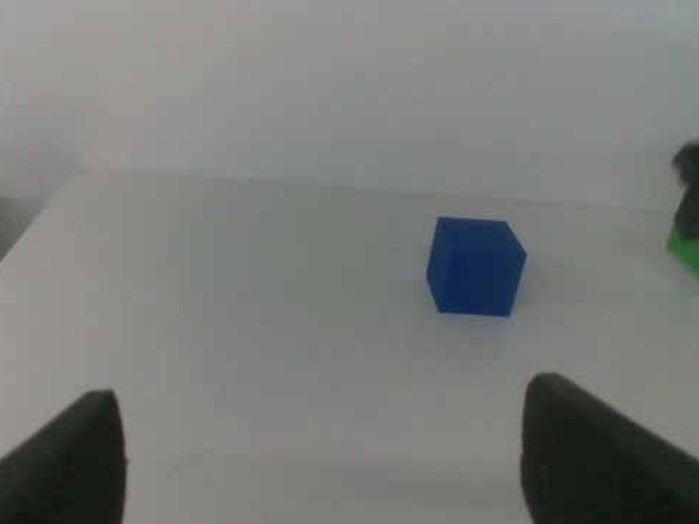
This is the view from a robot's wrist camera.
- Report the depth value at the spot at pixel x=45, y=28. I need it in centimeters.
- Maybe 57.1 cm.
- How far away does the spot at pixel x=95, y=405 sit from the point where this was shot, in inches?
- Looks like 4.1 in.
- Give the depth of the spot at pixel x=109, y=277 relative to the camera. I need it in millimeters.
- About 472 mm.
